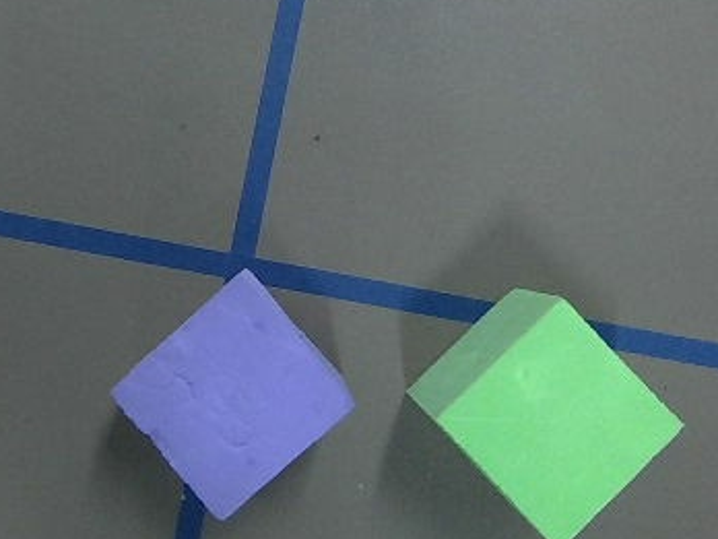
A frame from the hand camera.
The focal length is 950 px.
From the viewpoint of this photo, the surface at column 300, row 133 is 38.0 centimetres away.
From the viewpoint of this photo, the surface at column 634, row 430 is 33.5 centimetres away.
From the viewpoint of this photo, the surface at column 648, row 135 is 39.3 centimetres away.
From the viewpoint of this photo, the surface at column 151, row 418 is 32.0 centimetres away.
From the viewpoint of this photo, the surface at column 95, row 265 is 37.4 centimetres away.
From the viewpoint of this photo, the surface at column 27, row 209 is 37.0 centimetres away.
